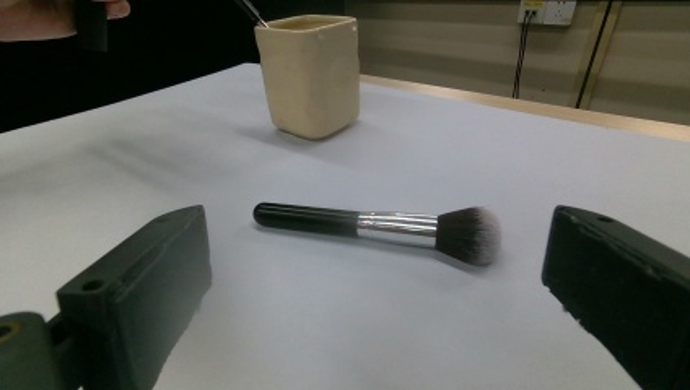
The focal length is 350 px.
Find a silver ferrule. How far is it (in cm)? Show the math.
Pixel: (401, 228)
Endpoints: (359, 225), (435, 231)
Size in the image = √((435 - 359)² + (231 - 225)²) = 76 px
True size ≈ 4.8 cm
Distance = focal length × true size / size in the image = 350 × 4.8 / 76 = 22.1 cm
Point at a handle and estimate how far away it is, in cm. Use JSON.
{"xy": [326, 221], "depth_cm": 23.9}
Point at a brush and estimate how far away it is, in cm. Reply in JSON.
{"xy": [461, 231], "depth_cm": 20.9}
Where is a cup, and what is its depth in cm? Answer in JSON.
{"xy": [308, 43], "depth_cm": 31.1}
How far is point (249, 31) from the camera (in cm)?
94.1
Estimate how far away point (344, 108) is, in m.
0.370
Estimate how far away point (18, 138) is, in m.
0.432
